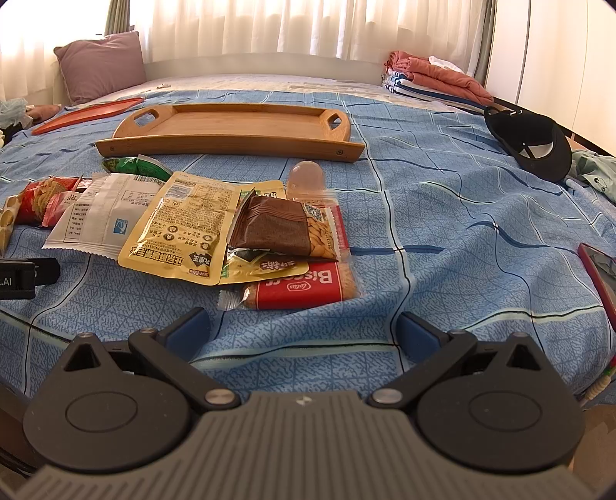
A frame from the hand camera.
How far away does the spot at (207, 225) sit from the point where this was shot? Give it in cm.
19.4 cm

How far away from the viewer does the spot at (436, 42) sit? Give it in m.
1.335 m

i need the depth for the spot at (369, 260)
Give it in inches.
7.6 in

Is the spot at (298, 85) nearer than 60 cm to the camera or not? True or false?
False

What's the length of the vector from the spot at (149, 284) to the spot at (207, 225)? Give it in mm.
59 mm

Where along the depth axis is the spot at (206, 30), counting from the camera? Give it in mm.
1315 mm

